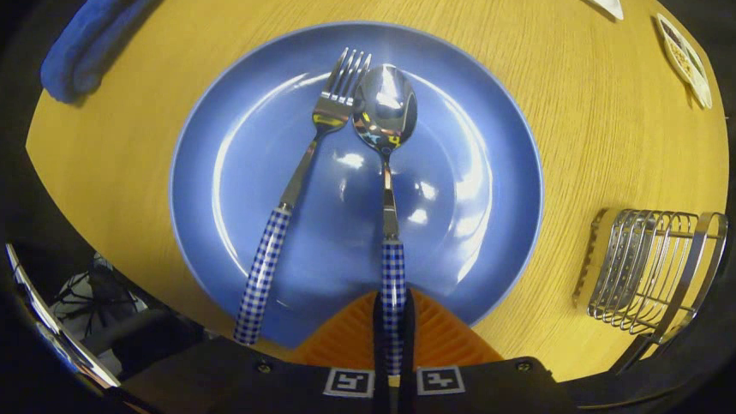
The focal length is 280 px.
1. What's the z-distance of the steel spoon at <385, 149> from the camera, in inches? Just the number.
5.7
2. Which is nearer to us in this shot, the yellow wooden table at <509, 38> or the matching checked handle at <266, 261>?
matching checked handle
3. Kindly provide the distance between the steel spoon at <385, 149> and the spot at <504, 161>. Report lengths in inches. Just the number.
2.7
4. what is distance of the round blue plate at <218, 149> to the camera
Report lengths in inches. Just the number.
5.5
